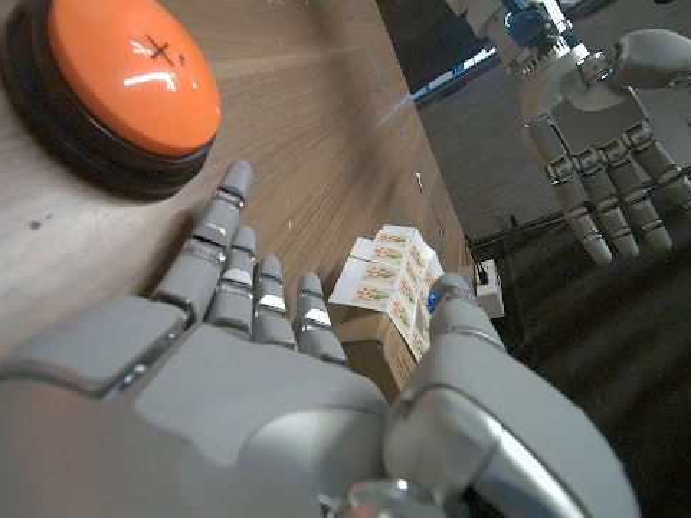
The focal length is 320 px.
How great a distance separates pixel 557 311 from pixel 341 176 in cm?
62.6

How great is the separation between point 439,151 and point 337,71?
5.175 ft

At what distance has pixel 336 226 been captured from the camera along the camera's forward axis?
30.7 centimetres

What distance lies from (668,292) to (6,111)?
0.885 meters

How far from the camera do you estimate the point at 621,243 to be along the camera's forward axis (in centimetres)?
36.6

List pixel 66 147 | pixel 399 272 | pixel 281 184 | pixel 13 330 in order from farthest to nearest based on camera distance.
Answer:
pixel 281 184 → pixel 399 272 → pixel 66 147 → pixel 13 330

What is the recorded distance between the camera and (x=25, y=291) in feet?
0.335

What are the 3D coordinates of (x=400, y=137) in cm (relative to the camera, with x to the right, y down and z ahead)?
(9.6, -20.1, 59.5)

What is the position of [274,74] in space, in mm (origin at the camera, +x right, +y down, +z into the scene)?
(-65, -152, 285)

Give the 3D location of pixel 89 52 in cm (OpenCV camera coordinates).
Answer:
(-9.3, -7.0, 11.0)

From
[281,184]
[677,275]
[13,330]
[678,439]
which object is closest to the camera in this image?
[13,330]

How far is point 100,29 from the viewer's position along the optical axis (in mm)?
114

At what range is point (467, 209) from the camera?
191.8 cm

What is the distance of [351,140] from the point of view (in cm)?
40.1

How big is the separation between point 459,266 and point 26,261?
72.5 cm

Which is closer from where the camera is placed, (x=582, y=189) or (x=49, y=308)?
(x=49, y=308)

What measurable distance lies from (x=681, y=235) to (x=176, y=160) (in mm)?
918

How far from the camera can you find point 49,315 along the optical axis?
10.6 centimetres

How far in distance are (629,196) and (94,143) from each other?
17.78 inches

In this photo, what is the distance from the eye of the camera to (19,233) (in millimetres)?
105

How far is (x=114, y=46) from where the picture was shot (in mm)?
116

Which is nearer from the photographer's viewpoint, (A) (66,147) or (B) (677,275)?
(A) (66,147)

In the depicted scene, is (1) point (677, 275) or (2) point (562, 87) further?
(1) point (677, 275)
